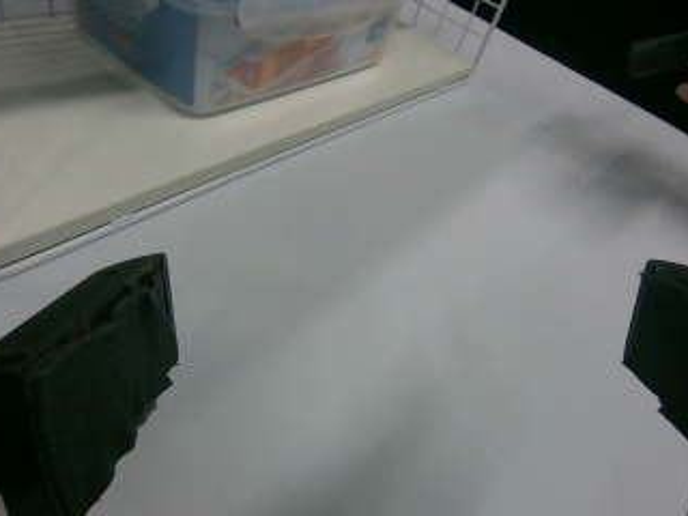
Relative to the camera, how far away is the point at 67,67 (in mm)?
248

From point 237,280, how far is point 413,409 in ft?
0.29

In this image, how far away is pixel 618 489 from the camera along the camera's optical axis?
0.580ft

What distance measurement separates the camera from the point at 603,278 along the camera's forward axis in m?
0.27

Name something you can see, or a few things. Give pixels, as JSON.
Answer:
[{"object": "clear lidded plastic container", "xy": [235, 44]}]

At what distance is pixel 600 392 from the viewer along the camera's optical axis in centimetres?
20.8

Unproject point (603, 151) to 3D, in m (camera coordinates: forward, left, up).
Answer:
(0.395, -0.224, 0.092)

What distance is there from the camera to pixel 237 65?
0.24 m

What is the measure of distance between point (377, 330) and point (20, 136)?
176mm

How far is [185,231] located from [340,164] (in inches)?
4.17

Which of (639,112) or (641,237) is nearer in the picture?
(641,237)

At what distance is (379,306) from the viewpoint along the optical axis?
0.21m

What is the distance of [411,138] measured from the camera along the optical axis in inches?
12.73

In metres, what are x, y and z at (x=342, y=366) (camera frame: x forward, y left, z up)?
(0.184, 0.000, -0.043)

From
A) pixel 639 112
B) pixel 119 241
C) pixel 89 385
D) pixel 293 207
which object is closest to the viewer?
pixel 89 385

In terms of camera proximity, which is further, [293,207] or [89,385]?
[293,207]

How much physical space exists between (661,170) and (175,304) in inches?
16.44

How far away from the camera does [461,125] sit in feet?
1.17
